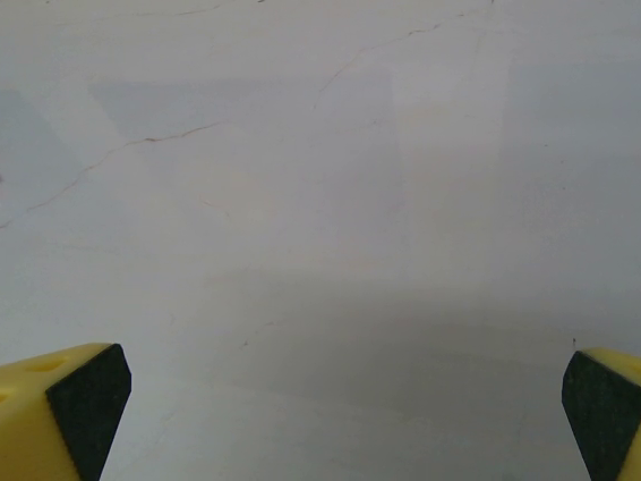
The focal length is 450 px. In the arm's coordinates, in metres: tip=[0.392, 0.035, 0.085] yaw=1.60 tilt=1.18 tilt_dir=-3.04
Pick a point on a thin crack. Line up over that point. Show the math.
Thin crack: at (178, 135)
Going straight down, the gripper lands at: (380, 449)
Error right in the image ≈ -0.119 m
Error up in the image ≈ 0.182 m
Image right, in the arm's axes = (cos(yaw), sin(yaw)) = (cos(1.60), sin(1.60)) = (-0.029, 1.000)
Image up, in the arm's axes = (-sin(yaw), cos(yaw)) = (-1.000, -0.029)
Move = error right × image right + error up × image up = -0.119 × (-0.029, 1.000) + 0.182 × (-1.000, -0.029) = (-0.179, -0.124) m
New position = tip + move = (0.392, 0.035) + (-0.179, -0.124) = (0.213, -0.089) m
Distance to move = √((-0.179)² + (-0.124)²) = 0.218 m
Lined up before the move (within 0.02 m)? 0.218 ≥ 0.02, so no
